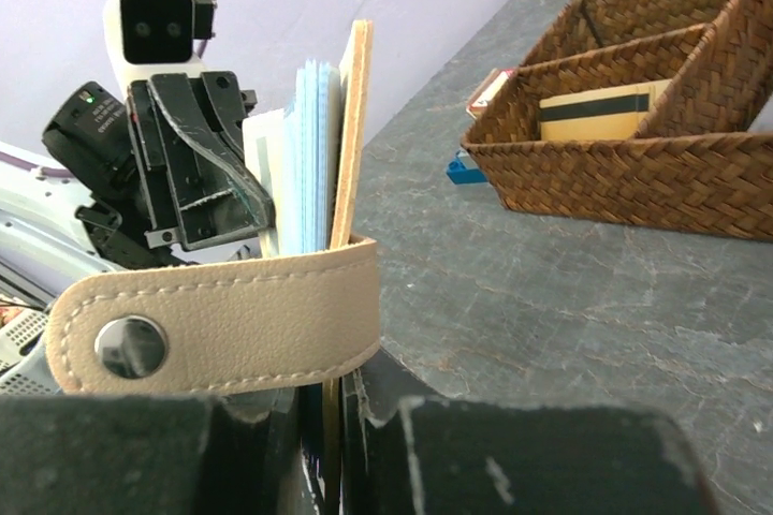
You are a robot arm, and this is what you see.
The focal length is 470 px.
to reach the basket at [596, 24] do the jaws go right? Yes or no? Yes
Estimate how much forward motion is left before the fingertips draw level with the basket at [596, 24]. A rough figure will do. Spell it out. Three hundred forty-eight millimetres
